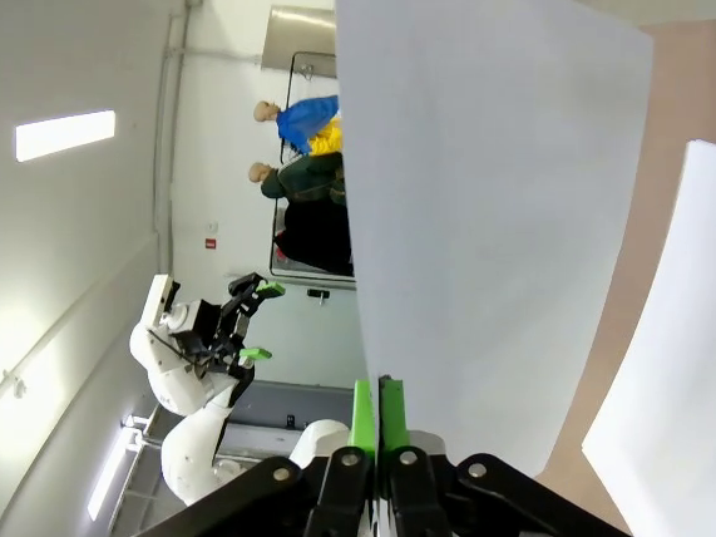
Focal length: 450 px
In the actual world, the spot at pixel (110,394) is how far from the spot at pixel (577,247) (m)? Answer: 4.03 m.
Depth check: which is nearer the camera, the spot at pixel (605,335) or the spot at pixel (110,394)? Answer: The spot at pixel (605,335).
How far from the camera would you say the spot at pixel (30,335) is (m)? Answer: 2.23 m.
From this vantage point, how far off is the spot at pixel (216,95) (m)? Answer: 3.96 m.
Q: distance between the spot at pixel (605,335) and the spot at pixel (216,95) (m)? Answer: 4.27 m.
